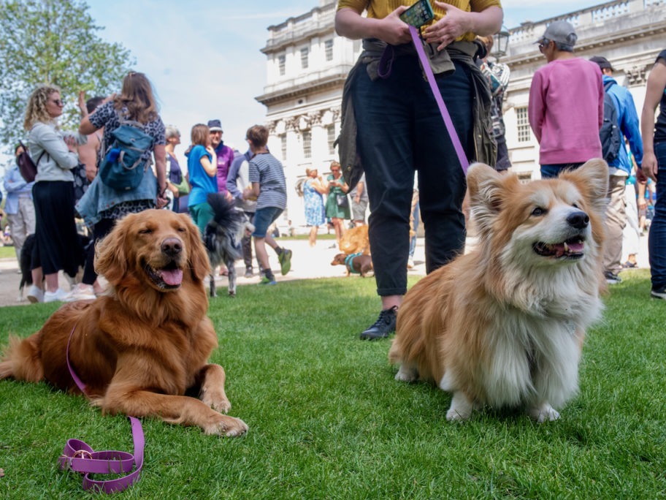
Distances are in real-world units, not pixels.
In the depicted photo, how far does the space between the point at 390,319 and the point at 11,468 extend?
8.31 feet

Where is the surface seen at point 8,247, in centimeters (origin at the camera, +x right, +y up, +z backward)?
(-1758, 14, -2904)

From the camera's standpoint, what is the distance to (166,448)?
2.04 meters

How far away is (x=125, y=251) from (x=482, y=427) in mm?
1922

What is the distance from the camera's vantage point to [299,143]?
157 ft

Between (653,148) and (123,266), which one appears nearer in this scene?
(123,266)

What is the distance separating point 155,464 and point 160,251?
1103mm

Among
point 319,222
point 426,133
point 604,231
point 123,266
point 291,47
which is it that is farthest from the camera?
point 291,47

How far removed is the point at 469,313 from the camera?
2.20m

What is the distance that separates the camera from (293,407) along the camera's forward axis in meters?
2.50

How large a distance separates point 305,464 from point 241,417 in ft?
2.05

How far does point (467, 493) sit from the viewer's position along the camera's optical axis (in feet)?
5.28

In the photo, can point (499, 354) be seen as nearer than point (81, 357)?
Yes

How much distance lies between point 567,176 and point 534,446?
1.12m

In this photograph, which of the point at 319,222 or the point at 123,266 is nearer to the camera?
the point at 123,266

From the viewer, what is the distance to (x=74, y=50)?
87.1ft

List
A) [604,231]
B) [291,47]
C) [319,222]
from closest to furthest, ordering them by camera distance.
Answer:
[604,231], [319,222], [291,47]

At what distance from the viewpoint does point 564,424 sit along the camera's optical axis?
214cm

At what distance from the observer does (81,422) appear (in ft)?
7.89

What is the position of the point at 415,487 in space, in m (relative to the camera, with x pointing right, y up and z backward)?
(0.26, -0.75, -1.67)

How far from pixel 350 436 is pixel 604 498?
911 millimetres

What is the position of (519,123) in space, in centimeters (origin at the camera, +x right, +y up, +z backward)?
(1198, 814, -3406)

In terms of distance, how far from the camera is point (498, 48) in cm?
1067
